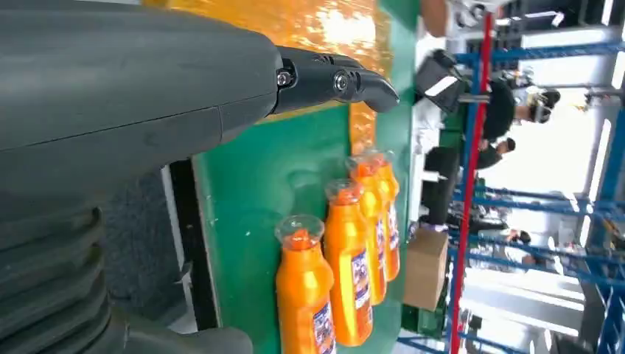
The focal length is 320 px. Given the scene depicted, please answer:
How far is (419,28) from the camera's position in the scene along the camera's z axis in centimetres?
92.4

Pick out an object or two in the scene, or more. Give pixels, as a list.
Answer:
- yellow sheet (332, 25)

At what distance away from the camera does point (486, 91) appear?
7.482 feet

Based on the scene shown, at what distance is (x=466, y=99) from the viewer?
228.6 centimetres

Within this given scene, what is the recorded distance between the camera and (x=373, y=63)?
0.637 metres

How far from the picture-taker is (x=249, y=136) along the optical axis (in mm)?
344

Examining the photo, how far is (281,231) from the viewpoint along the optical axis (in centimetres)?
39.8
